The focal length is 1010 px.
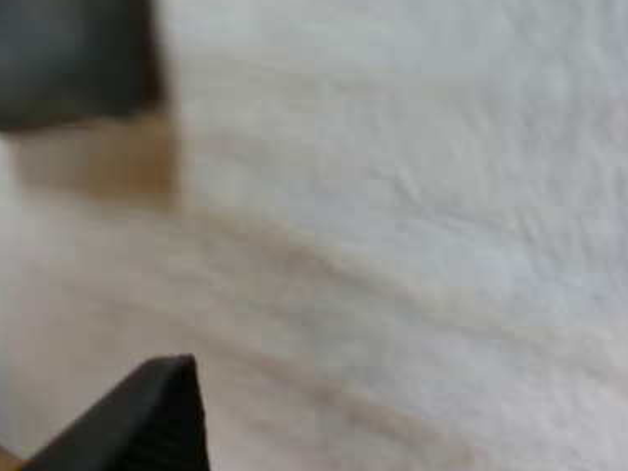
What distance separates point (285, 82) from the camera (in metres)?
0.34

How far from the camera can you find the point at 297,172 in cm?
34.9

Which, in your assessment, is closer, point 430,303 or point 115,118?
point 430,303

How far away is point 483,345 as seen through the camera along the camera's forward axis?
29.7 centimetres

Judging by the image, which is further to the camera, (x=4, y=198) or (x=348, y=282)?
(x=4, y=198)

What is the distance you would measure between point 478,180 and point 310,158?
0.07m

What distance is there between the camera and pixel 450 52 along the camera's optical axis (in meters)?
0.28

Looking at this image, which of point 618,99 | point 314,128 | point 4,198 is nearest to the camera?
point 618,99

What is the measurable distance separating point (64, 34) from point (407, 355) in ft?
0.63

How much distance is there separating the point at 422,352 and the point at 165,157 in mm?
150

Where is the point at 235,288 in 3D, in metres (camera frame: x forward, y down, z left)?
(0.393, 0.020, 0.030)

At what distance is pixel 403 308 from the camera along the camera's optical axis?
0.32m

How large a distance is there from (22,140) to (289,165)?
0.21 m

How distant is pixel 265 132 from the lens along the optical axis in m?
0.36

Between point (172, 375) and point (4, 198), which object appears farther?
point (4, 198)

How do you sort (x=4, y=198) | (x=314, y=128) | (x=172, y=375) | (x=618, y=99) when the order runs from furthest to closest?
(x=4, y=198) → (x=314, y=128) → (x=618, y=99) → (x=172, y=375)

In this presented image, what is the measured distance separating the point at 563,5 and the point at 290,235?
0.466 feet

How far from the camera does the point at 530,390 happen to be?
286mm

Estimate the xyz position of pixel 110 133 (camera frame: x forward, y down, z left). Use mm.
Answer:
(446, -44, 87)

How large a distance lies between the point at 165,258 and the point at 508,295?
0.18 meters

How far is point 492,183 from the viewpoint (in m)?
0.28

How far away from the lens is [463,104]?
284mm

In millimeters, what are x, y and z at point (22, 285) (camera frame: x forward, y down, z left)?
(548, 26, 150)
